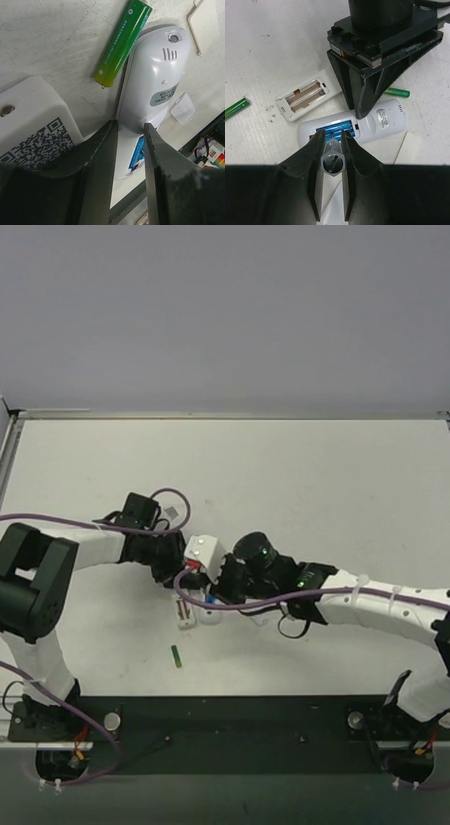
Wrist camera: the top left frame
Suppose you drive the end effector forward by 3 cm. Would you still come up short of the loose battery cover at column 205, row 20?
yes
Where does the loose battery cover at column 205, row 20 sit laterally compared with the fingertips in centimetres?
The side offset from the fingertips to the loose battery cover at column 205, row 20 works out to 5.3 cm right.
